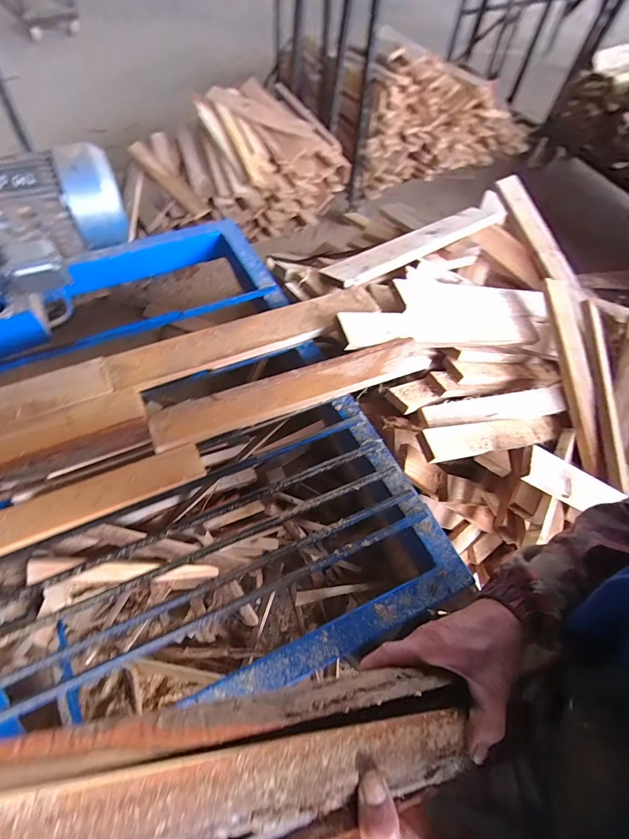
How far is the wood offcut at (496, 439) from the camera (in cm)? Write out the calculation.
Endpoints: (422, 447), (559, 430)
Physical size: about 26.0 cm
Size in pixels = sqrt((559 - 422)^2 + (447 - 430)^2) = 138 px
Focal length: about 370 px
Distance from the camera = focal length * physical size / size in pixels = 370 * 26.0 / 138 = 69.7 cm
